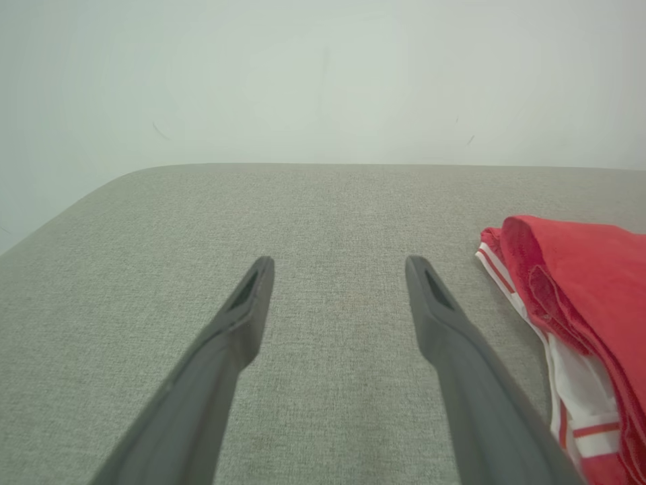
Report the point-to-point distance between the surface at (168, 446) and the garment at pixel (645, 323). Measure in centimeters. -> 24.1 centimetres.
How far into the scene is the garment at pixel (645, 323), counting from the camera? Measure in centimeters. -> 17.0 centimetres.
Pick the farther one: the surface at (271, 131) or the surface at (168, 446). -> The surface at (271, 131).
